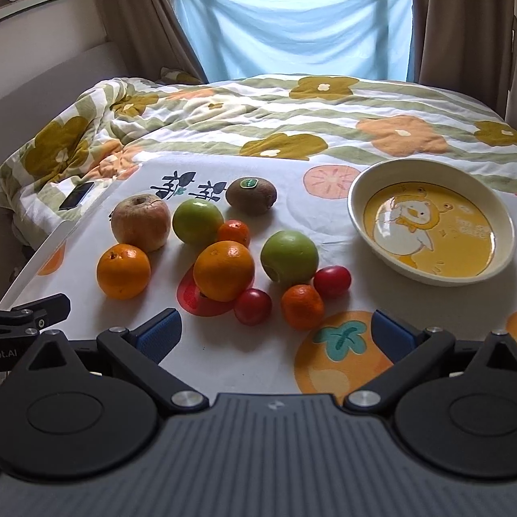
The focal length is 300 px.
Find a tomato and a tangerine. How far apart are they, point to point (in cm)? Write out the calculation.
Tomato: pixel (253, 306), depth ≈ 25.2 cm
Tangerine: pixel (302, 306), depth ≈ 23.7 cm
Gap in the image plane ≈ 4.0 cm
Depth gap = 25.2 - 23.7 = 1.5 cm
Straight-line distance = √(gap in the image plane² + depth gap²) = √(4.0² + 1.5²) = 4.3 cm
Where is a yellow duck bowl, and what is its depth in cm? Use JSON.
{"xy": [432, 226], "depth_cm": 30.8}
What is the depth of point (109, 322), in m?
0.274
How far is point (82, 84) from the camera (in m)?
1.159
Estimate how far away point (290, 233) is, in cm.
27.4
